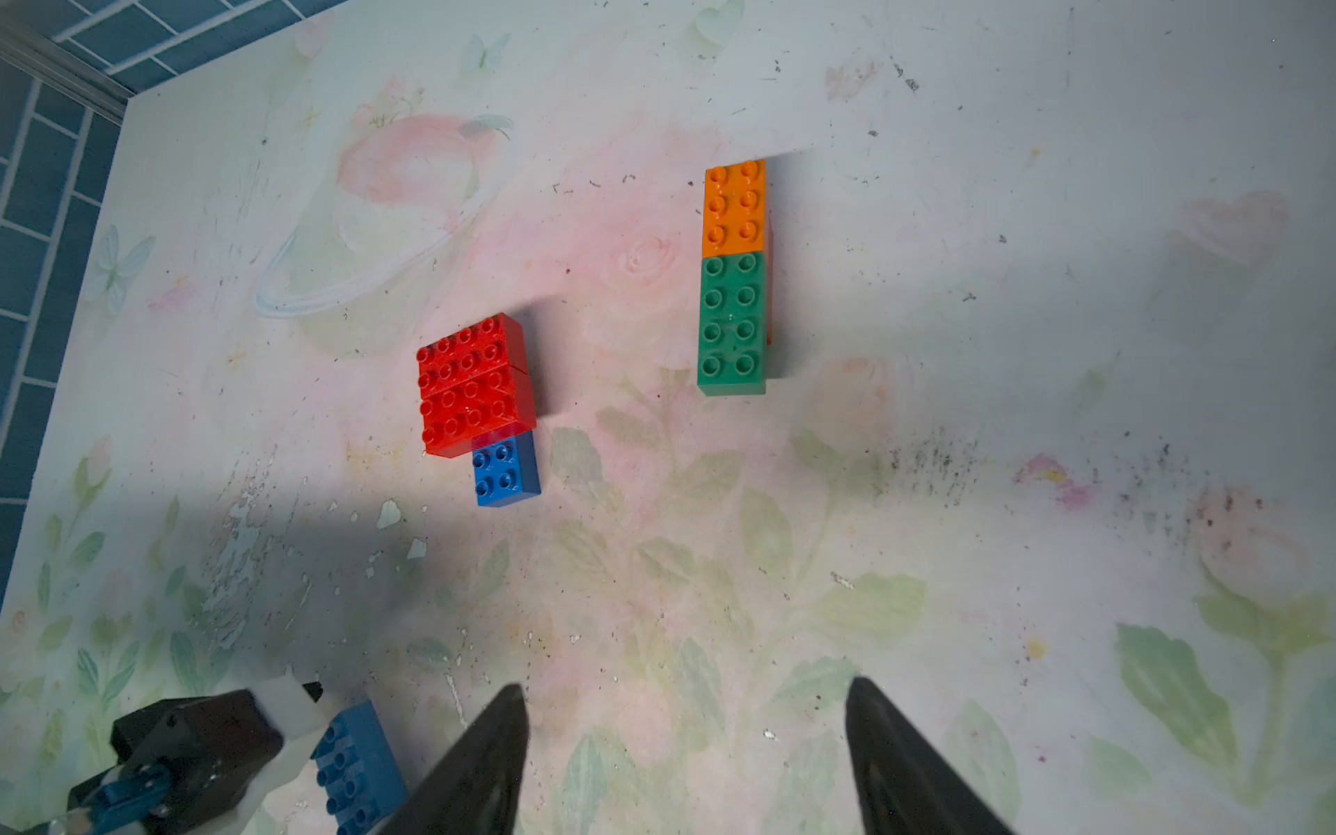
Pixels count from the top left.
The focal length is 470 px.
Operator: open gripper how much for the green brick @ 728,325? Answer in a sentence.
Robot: To grasp the green brick @ 728,325, the gripper must open about 3.2 centimetres.
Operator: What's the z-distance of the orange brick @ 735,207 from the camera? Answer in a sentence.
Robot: The estimated depth of the orange brick @ 735,207 from the camera is 24.1 centimetres.
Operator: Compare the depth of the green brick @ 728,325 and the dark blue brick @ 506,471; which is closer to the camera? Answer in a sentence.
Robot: Measured from the camera, the closer of the green brick @ 728,325 and the dark blue brick @ 506,471 is the green brick.
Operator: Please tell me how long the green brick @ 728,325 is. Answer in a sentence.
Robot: Lengthwise, the green brick @ 728,325 comes in at around 6.6 centimetres.
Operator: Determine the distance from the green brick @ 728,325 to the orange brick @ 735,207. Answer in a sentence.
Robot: A straight line from the green brick @ 728,325 to the orange brick @ 735,207 would be 6.0 centimetres long.
